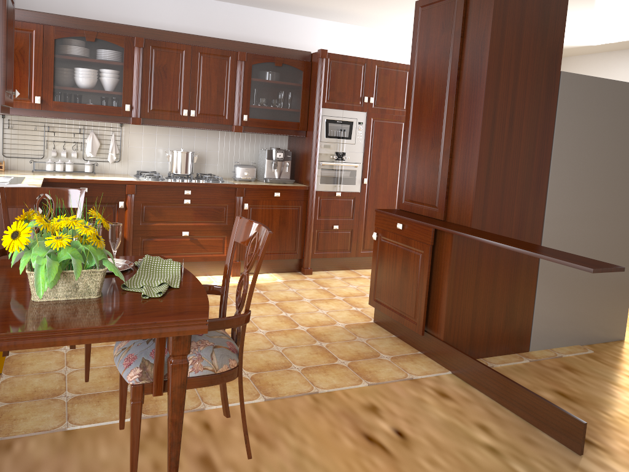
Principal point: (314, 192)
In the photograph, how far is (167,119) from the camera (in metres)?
4.49

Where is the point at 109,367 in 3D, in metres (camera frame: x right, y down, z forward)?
(-1.05, 0.90, 2.79)

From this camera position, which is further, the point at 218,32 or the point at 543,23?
the point at 218,32

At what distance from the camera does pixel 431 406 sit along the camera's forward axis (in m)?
2.63

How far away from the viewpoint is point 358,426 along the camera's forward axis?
2.39m

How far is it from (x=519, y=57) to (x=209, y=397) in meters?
2.48

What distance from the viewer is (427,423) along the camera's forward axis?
2468 mm

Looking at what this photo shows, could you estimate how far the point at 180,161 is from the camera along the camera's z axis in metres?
4.65

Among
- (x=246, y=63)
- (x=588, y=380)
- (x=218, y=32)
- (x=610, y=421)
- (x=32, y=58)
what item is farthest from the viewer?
(x=218, y=32)

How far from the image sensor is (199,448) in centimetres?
214

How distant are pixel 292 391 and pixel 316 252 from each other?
2467 mm

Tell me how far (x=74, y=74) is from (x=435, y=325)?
3213mm

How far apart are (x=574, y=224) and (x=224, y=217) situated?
2.72 m

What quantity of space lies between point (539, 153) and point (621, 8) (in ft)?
6.36

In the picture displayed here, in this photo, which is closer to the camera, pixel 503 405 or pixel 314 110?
pixel 503 405

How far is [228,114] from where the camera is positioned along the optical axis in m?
4.70

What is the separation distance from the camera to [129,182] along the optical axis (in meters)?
4.27

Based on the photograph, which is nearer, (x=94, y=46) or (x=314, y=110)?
(x=94, y=46)

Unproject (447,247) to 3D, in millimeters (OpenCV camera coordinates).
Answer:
(761, 313, 3106)

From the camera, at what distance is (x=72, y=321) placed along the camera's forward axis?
1308 mm

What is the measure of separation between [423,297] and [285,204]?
1.99 meters

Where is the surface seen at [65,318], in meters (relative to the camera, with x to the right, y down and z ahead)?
(-0.61, 0.31, 1.33)

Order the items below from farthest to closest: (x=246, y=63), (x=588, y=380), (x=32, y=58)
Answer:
(x=246, y=63) > (x=32, y=58) > (x=588, y=380)
